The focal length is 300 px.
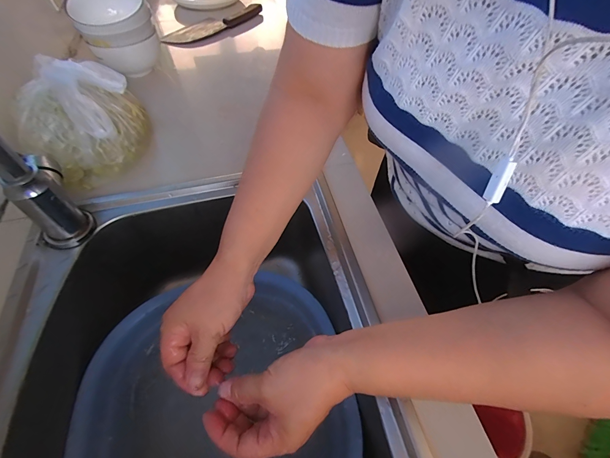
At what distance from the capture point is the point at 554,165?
0.165 meters

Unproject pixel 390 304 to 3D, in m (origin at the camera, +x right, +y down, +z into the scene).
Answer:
(0.098, 0.084, 0.345)

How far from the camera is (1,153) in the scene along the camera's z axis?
29.3 centimetres

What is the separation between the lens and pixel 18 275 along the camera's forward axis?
0.352 meters

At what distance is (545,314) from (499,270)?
0.134 metres

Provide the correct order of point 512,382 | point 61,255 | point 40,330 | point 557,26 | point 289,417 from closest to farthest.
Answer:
point 557,26
point 512,382
point 289,417
point 40,330
point 61,255

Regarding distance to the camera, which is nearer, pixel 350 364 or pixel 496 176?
pixel 496 176

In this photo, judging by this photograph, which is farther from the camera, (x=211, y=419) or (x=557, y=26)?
(x=211, y=419)

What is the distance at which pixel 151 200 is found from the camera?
0.423 metres

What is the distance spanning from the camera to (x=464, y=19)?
0.563ft

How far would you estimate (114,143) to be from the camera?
1.424 feet

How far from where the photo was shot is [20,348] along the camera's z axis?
321mm

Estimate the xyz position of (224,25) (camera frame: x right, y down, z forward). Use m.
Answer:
(-0.190, -0.483, 0.708)

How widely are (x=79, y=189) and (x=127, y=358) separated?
0.798 ft

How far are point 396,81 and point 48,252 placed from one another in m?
0.432

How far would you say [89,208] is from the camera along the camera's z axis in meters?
0.411

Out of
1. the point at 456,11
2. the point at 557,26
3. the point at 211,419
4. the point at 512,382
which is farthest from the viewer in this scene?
the point at 211,419

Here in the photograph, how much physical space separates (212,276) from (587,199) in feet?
0.928

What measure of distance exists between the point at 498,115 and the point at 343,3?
0.456ft

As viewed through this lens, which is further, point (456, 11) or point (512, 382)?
point (512, 382)

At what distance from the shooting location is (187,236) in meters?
0.477

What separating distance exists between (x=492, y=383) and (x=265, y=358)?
0.331 meters

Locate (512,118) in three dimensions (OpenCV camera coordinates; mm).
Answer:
(126, -67, 177)
